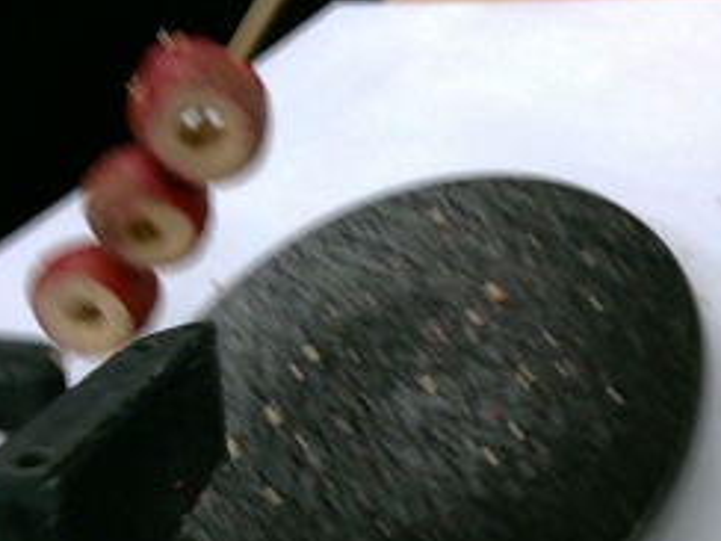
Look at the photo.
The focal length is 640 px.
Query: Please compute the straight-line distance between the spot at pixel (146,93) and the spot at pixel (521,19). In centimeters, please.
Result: Around 34.9 centimeters, point to point.
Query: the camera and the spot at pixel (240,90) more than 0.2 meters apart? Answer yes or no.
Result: No
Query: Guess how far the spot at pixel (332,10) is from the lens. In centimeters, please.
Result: I'd say 64.8 centimeters.
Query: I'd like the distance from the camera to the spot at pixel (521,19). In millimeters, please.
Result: Depth: 432 millimeters.
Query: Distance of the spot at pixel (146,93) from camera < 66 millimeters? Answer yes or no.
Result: No
